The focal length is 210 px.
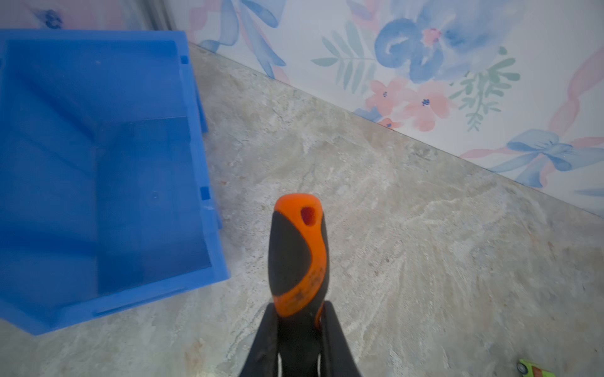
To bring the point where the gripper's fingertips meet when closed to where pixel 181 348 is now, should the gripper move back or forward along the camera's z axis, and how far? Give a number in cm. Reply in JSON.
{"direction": "forward", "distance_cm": 13.9}

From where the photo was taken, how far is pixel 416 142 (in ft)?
1.32

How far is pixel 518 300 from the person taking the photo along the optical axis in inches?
13.44

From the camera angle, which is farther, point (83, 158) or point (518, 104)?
point (518, 104)

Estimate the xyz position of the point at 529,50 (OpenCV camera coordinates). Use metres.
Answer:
(0.290, -0.165, 0.264)

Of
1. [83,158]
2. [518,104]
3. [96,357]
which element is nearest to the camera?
[96,357]

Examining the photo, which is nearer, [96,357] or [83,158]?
[96,357]

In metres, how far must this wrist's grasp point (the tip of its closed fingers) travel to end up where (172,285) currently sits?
0.16

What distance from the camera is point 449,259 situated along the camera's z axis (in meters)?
0.34

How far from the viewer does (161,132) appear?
296 millimetres

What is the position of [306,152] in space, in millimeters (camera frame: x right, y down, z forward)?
(13, -59, 344)

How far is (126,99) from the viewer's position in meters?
0.26

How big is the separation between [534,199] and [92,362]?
2.383ft

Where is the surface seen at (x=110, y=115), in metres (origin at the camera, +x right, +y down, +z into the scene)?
(-0.243, -0.092, 0.273)

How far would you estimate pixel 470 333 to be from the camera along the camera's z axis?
1.010ft

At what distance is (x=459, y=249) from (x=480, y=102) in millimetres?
222

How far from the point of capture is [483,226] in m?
0.37

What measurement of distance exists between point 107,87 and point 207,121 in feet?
0.37

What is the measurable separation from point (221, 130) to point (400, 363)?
39.2cm

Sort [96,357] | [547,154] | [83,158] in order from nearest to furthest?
[96,357] → [83,158] → [547,154]

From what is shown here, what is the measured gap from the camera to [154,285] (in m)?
0.20

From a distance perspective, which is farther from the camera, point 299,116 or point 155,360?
point 299,116

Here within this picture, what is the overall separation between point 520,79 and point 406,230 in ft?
0.81

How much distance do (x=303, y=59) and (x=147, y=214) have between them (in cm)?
31.6

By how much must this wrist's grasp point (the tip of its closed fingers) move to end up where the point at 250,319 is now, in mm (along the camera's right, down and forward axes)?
(-57, 94, 161)

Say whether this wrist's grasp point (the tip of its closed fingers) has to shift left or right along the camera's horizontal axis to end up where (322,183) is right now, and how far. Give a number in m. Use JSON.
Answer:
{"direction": "right", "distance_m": 0.038}

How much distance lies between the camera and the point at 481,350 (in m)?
0.30
